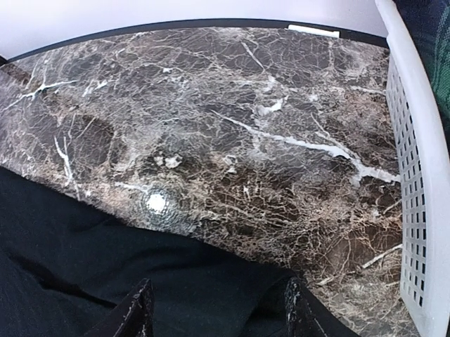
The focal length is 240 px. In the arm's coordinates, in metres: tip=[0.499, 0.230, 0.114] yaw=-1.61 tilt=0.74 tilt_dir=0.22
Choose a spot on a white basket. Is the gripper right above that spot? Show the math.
White basket: at (424, 163)
Where the gripper would land: (244, 265)
Error right in the picture ≈ 0.094 m
Error up in the picture ≈ 0.049 m
Picture right, in the arm's axes = (cos(yaw), sin(yaw)) = (cos(-1.61), sin(-1.61)) = (-0.039, -0.999)
Picture up, in the arm's axes = (-sin(yaw), cos(yaw)) = (0.999, -0.039)
Move = error right × picture right + error up × picture up = 0.094 × (-0.039, -0.999) + 0.049 × (0.999, -0.039) = (0.045, -0.096) m
Goal = tip + move = (0.499, 0.230) + (0.045, -0.096) = (0.544, 0.134) m
Length of the move = √(0.045² + (-0.096)²) = 0.106 m
Lined up (within 0.02 m)? 0.106 ≥ 0.02, so no
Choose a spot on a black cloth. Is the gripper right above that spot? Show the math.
Black cloth: at (72, 262)
Where the gripper would land: (244, 265)
Error right in the picture ≈ -0.187 m
Error up in the picture ≈ -0.016 m
Picture right, in the arm's axes = (cos(yaw), sin(yaw)) = (cos(-1.61), sin(-1.61)) = (-0.039, -0.999)
Picture up, in the arm's axes = (-sin(yaw), cos(yaw)) = (0.999, -0.039)
Move = error right × picture right + error up × picture up = -0.187 × (-0.039, -0.999) + (-0.016) × (0.999, -0.039) = (-0.009, 0.187) m
Goal = tip + move = (0.499, 0.230) + (-0.009, 0.187) = (0.490, 0.417) m
Length of the move = √((-0.009)² + 0.187²) = 0.187 m
Lined up (within 0.02 m)? 0.187 ≥ 0.02, so no
